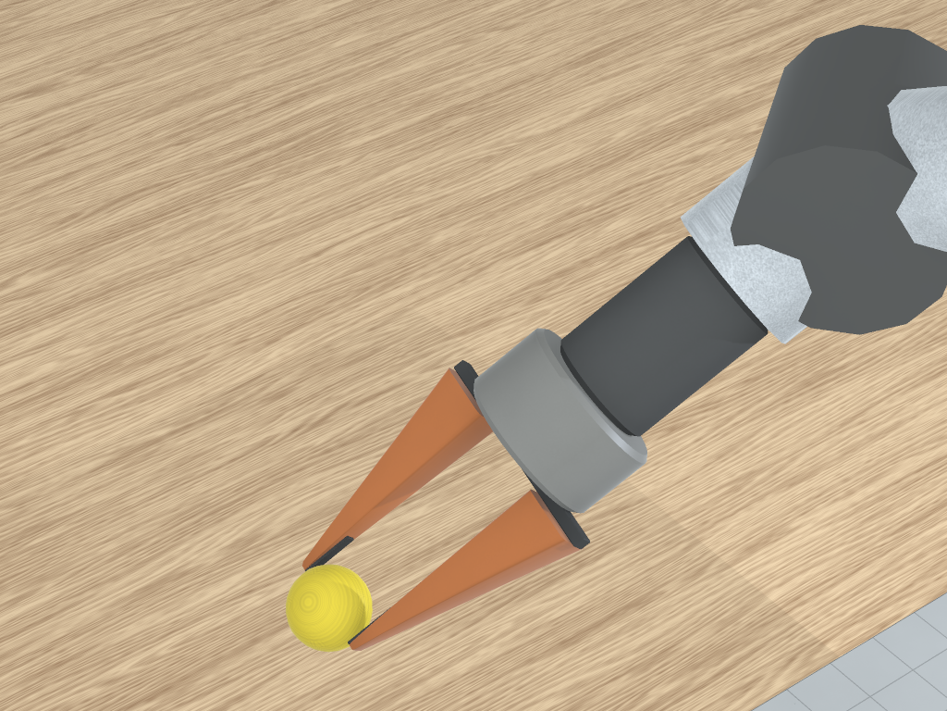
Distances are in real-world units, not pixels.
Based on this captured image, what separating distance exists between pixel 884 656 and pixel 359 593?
0.584 metres

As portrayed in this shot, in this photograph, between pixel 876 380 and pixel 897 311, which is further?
pixel 876 380

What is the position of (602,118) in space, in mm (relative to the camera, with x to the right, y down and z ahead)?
(217, -399, 3434)

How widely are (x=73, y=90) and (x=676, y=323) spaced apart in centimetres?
287.3

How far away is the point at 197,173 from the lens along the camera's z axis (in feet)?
11.020

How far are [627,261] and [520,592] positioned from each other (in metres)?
0.726

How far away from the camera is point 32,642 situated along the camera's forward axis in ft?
8.276

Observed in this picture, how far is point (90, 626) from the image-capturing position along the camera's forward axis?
2539 millimetres

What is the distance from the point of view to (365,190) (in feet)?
10.808

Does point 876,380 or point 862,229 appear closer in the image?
point 862,229

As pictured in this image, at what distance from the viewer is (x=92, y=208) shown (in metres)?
3.291

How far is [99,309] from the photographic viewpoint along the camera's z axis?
10.073ft

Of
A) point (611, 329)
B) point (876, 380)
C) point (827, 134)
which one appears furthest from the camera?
point (876, 380)

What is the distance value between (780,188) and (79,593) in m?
1.896

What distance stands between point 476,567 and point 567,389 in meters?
0.092

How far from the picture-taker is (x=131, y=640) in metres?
2.517

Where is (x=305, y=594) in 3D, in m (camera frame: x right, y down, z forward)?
(-0.076, 0.108, 0.921)

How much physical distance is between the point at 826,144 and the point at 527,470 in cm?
18.8

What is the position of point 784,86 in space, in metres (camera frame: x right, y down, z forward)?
(0.136, -0.117, 0.893)

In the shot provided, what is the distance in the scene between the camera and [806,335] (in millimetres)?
2934

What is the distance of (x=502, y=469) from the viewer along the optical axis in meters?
2.735

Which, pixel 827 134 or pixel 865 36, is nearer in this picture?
pixel 827 134

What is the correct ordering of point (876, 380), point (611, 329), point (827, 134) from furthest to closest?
point (876, 380)
point (611, 329)
point (827, 134)
